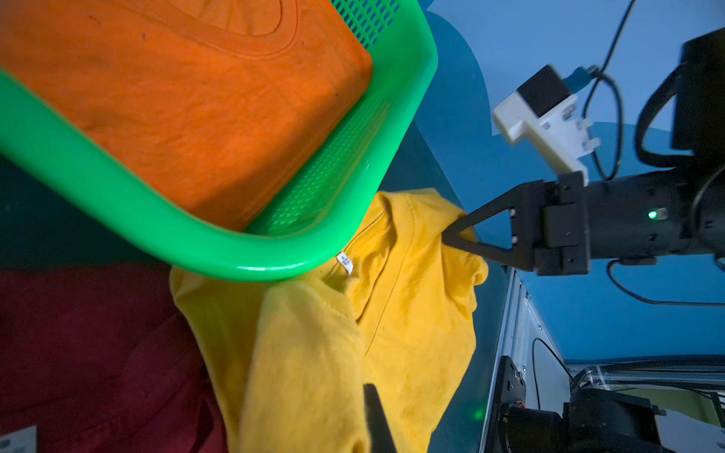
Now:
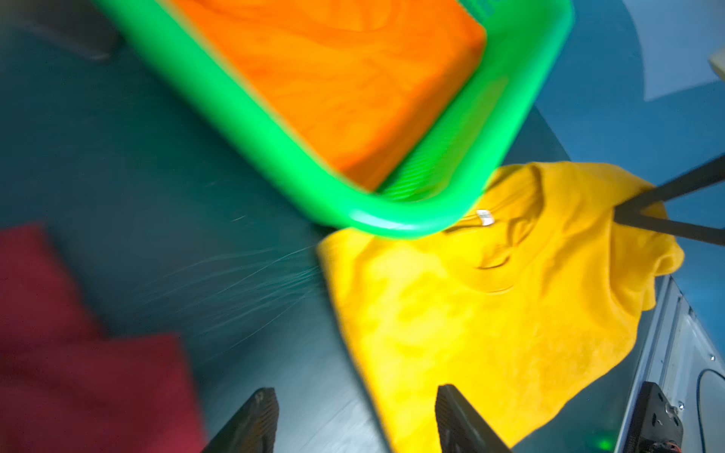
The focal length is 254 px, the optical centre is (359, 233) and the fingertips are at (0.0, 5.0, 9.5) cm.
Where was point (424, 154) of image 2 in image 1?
[315, 173]
